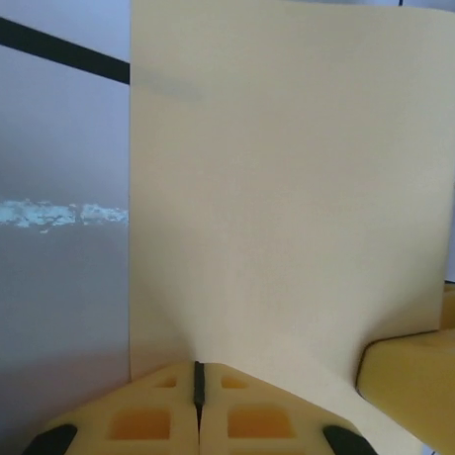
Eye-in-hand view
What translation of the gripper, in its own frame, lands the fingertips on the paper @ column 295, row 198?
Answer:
25 millimeters right, 36 millimeters up, 30 millimeters forward
